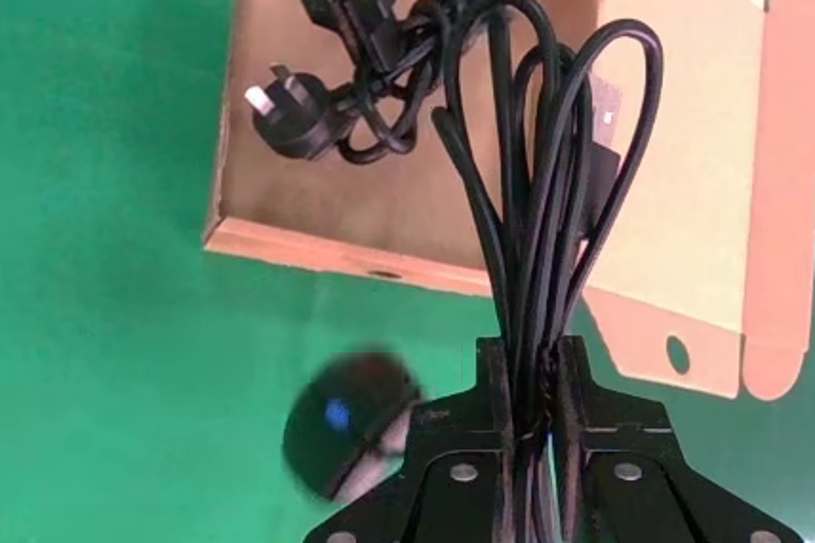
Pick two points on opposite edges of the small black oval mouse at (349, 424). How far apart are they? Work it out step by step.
Actual span ≈ 8.2 cm
Opposite edges: (307, 486), (397, 356)
Span in pixels = sqrt((397 - 307)^2 + (486 - 356)^2) = 158 px
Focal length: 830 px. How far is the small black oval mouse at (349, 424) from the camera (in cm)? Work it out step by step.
Distance = focal length * actual span / span in pixels = 830 * 8.2 / 158 = 43.1 cm
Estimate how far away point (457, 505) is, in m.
0.106
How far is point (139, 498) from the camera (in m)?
0.387
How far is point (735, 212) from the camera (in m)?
0.539
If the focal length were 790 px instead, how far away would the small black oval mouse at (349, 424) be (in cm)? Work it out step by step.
Distance = focal length * actual span / span in pixels = 790 * 8.2 / 158 = 41.0 cm
